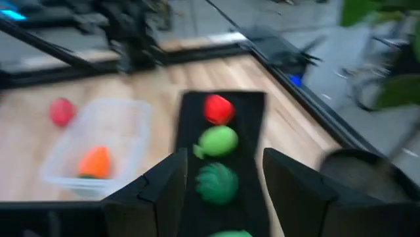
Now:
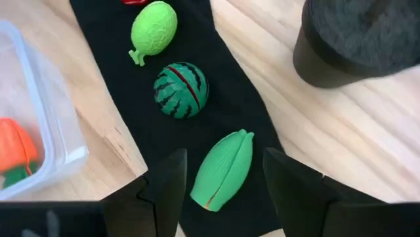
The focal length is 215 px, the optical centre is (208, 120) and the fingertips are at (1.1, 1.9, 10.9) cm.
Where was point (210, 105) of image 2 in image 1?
[233, 204]
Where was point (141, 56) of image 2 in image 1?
[202, 153]
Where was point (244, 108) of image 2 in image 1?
[251, 214]
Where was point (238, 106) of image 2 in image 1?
[247, 211]
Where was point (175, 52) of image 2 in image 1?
[226, 161]
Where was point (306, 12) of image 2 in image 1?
[318, 166]
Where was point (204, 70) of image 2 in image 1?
[239, 179]
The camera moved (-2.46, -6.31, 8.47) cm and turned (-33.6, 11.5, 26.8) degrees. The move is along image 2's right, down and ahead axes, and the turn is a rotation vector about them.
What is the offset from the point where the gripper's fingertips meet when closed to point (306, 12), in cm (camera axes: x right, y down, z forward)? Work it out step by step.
In image 1: (318, 166)
Lens distortion: small
Without the rotation = (318, 166) rotated by (33.6, -11.5, -26.8) degrees = (256, -7)
Parallax in x = 256 − 306 = -50 px
Pixels from centre = 256 − 208 = 48 px
Depth = (focal length × move right − pixels from centre × move ahead) / parallax = (215 × (-2.46) − 48 × 8.47) / (-50) = (-528.9 − 406.56) / (-50) = -935.46 / (-50) = 18.7 cm
Right of the camera = (x − centre x) × depth / focal length = (306 − 208) × 18.7 / 215 = 8.5 cm
Down from the camera = (y − centre y) × depth / focal length = (12 − 120) × 18.7 / 215 = -9.4 cm
Offset = (right, down, depth) − fingertips = (8.5, -9.4, 18.7) − (1.1, 1.9, 10.9) = (7.4, -11.3, 7.8) cm
Between the fingers? no
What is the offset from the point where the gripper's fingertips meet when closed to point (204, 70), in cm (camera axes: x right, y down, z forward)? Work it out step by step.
In image 1: (239, 179)
Lens distortion: small
Without the rotation = (239, 179) rotated by (33.6, -11.5, -26.8) degrees = (189, 43)
Parallax in y = 43 − 70 = -27 px
Pixels from centre = 43 − 120 = -77 px
Depth = (focal length × move down − pixels from centre × move ahead) / parallax = (215 × (-6.31) − (-77) × 8.47) / (-27) = (-1356.65 − (-652.19)) / (-27) = -704.46 / (-27) = 26.1 cm
Right of the camera = (x − centre x) × depth / focal length = (204 − 208) × 26.1 / 215 = -0.5 cm
Down from the camera = (y − centre y) × depth / focal length = (70 − 120) × 26.1 / 215 = -6.1 cm
Offset = (right, down, depth) − fingertips = (-0.5, -6.1, 26.1) − (1.1, 1.9, 10.9) = (-1.6, -8.0, 15.2) cm
Between the fingers? no
